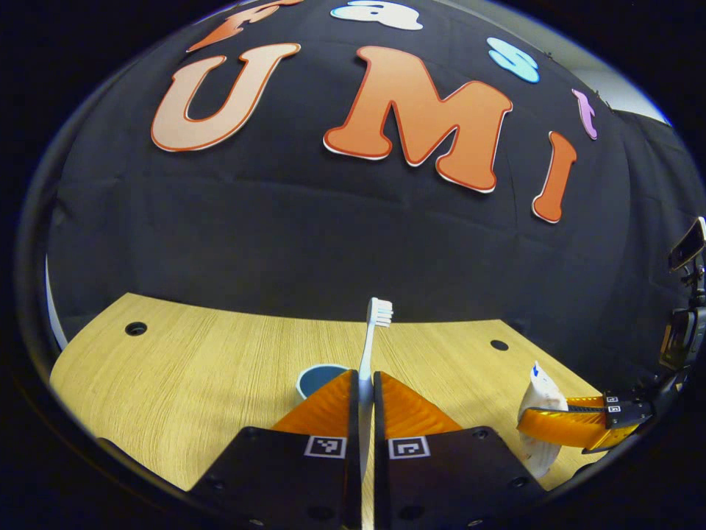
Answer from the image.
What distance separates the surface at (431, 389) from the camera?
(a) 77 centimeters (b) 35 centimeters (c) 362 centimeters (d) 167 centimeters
b

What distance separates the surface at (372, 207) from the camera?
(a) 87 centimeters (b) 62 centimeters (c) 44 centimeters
c

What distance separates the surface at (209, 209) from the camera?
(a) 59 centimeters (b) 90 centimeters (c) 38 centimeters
c

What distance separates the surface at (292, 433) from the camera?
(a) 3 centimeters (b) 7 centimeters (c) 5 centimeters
b

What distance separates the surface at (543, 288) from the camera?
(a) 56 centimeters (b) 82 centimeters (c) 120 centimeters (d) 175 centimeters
a

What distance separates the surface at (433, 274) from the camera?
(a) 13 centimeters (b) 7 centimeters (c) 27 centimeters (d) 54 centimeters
d

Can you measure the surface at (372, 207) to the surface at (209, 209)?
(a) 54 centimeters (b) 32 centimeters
b

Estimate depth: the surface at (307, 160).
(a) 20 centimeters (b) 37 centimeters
b

